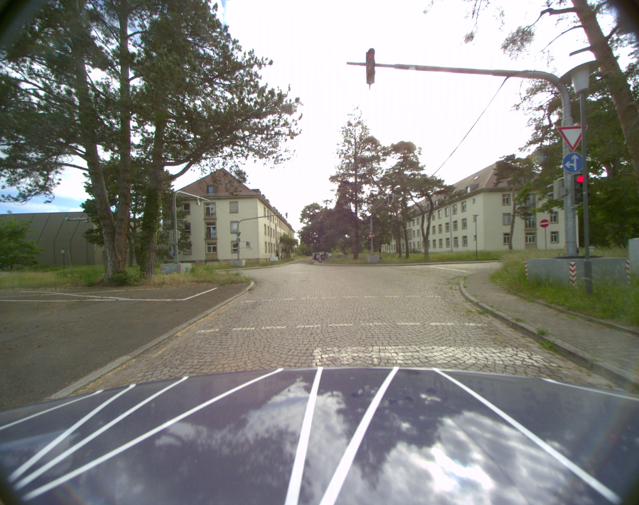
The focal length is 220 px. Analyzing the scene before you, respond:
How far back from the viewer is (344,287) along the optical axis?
1059cm

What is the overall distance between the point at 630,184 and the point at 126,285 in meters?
20.6

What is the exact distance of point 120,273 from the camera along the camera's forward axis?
37.9 feet

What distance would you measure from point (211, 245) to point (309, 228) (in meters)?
18.6

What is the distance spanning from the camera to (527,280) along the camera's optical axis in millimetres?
6826

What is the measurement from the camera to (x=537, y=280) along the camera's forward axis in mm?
6712

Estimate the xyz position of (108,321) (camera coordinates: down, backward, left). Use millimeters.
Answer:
(1748, -5893, 5572)

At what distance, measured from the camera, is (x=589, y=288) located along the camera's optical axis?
16.3ft

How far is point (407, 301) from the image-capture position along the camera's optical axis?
747cm

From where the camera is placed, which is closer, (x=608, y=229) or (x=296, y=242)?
(x=608, y=229)

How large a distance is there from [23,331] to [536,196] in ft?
57.6

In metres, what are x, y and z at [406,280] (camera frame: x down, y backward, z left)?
(1.42, -12.57, -4.81)

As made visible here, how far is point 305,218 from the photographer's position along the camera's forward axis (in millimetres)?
48970

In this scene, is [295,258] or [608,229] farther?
[295,258]

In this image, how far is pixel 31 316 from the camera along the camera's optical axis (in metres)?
6.46

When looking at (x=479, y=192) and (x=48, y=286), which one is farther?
(x=479, y=192)

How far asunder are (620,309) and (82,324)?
458 inches

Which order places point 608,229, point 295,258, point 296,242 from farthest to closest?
1. point 295,258
2. point 296,242
3. point 608,229

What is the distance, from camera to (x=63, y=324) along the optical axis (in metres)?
5.68

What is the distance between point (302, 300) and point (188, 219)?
129 ft

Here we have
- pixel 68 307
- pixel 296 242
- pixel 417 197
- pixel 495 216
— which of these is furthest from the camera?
pixel 296 242

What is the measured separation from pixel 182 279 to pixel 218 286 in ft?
10.9

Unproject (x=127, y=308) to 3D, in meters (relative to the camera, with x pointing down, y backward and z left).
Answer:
(1.72, -7.30, 6.28)
